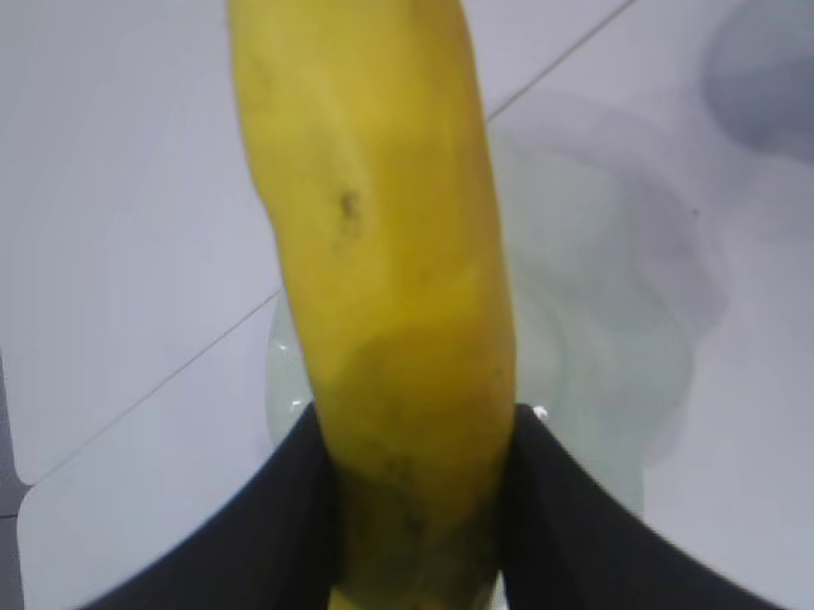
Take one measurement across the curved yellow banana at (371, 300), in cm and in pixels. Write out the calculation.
Real span ≈ 3.2 cm
Endpoints: (293, 313), (505, 280)
Span in pixels = √((505 - 293)² + (313 - 280)²) = 215 px
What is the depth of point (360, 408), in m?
0.091
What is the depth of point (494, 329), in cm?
9.2
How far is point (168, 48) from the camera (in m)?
0.550
